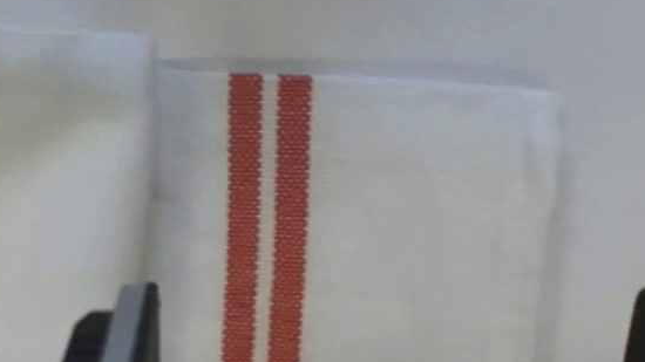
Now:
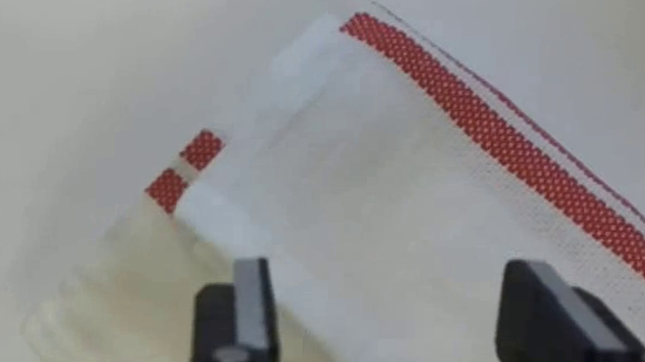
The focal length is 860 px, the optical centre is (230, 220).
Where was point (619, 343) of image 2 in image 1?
on the gripper
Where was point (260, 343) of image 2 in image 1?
on the gripper
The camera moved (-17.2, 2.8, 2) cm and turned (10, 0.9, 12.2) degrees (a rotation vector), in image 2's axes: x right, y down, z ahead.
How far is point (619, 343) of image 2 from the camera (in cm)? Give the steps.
Match in image 1: it moves with the camera, so can't triangulate
Depth by eye ≈ 13.8 cm
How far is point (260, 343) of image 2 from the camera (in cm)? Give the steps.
Match in image 1: it moves with the camera, so can't triangulate
Depth by eye ≈ 13.4 cm
